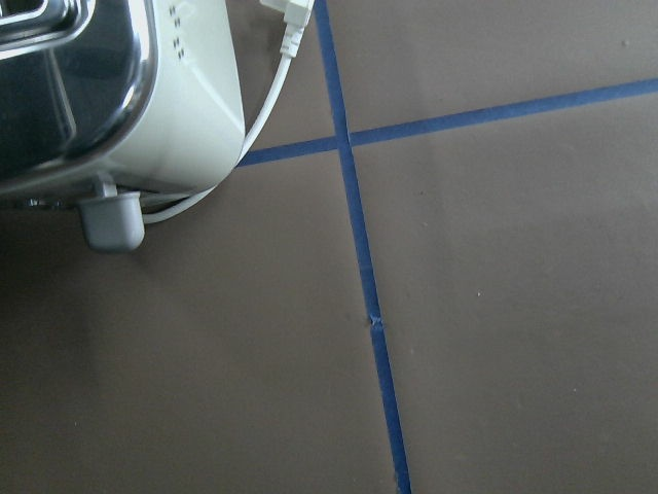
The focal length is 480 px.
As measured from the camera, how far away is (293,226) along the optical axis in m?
0.345

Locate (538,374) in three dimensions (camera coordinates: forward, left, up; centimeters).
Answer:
(34.3, -15.0, -8.9)

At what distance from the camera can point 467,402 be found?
1.135ft

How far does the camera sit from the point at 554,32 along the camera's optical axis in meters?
0.331

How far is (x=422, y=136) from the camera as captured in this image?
33.9 centimetres

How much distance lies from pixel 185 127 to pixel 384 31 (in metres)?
0.183

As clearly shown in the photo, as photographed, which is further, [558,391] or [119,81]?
[558,391]

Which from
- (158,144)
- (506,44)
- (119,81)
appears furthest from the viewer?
(506,44)

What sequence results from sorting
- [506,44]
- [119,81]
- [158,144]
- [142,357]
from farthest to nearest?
[142,357]
[506,44]
[158,144]
[119,81]

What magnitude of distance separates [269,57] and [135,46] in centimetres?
18.1

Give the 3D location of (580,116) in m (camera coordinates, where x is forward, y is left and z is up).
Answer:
(0.333, -0.175, 0.093)

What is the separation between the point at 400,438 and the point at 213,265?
0.186m

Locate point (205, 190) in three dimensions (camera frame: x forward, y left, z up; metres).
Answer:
(0.339, 0.088, 0.042)

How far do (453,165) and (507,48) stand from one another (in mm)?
88

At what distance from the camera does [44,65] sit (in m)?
0.168

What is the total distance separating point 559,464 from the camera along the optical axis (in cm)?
34.5

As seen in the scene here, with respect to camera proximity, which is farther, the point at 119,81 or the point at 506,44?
the point at 506,44

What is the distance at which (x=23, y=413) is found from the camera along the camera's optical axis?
0.359m

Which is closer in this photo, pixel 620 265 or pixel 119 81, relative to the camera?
pixel 119 81

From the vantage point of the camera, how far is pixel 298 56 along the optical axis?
33.9cm

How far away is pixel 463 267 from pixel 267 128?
0.171 m

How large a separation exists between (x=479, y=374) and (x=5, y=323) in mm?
352

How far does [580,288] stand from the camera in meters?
0.339
